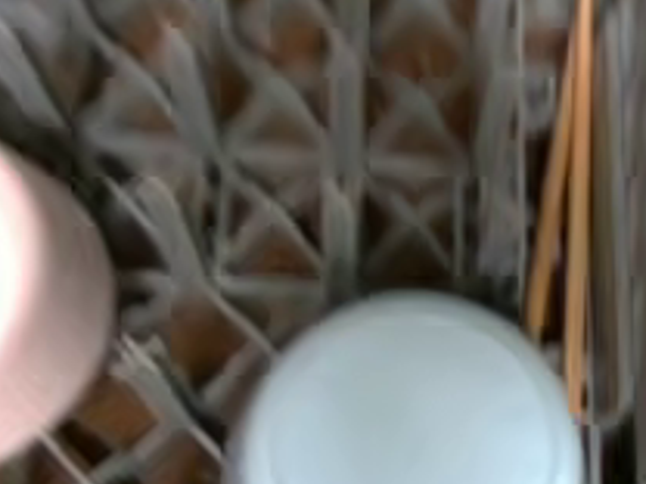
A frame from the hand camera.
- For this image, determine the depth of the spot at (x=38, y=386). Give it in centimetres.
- 32.9 centimetres
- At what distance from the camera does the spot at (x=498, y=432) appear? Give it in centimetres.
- 28.1 centimetres
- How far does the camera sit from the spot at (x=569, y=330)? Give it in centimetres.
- 36.9 centimetres
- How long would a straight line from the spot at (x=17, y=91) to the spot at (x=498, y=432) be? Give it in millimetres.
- 245 millimetres
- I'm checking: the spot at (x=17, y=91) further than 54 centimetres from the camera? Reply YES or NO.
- NO
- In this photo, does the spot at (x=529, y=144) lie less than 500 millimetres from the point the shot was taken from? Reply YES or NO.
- YES
